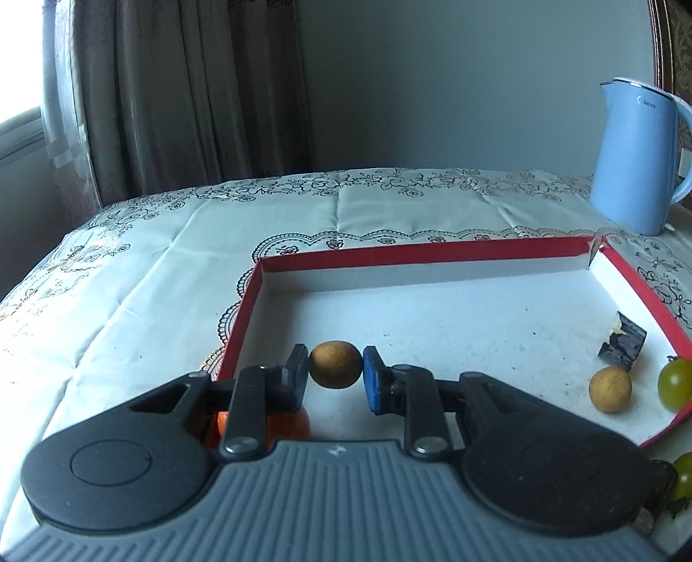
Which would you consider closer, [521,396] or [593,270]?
[521,396]

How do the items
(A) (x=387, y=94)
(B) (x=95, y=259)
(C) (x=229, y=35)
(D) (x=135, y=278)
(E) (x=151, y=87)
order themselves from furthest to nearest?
1. (A) (x=387, y=94)
2. (C) (x=229, y=35)
3. (E) (x=151, y=87)
4. (B) (x=95, y=259)
5. (D) (x=135, y=278)

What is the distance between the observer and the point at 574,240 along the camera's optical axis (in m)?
0.240

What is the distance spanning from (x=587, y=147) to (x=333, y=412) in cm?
119.6

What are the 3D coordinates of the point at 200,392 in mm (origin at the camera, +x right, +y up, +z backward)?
(-41, -35, -85)

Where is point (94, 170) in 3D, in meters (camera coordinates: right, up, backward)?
(-0.510, 0.219, -0.506)

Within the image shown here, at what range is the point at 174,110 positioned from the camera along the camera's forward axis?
63.1cm

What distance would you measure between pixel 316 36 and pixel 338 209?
0.969m

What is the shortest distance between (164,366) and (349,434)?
0.450 ft

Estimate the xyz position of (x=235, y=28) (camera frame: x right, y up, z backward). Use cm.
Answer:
(-33.5, 80.2, -78.6)

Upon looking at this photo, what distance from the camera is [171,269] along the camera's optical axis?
0.999ft

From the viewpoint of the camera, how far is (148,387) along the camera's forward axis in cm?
18.2

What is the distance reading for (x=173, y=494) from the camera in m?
0.042

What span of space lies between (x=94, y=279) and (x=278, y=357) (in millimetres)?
270

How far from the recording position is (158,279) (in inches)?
11.45

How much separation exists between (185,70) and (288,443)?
863mm

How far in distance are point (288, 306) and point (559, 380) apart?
0.202m

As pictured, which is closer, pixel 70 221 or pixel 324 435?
pixel 324 435

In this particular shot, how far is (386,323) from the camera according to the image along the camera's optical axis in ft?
0.725

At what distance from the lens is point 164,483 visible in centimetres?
4.4

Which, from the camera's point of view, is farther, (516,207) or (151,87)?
(151,87)

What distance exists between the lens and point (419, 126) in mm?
1018

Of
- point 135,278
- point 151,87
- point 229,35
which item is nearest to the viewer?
point 135,278
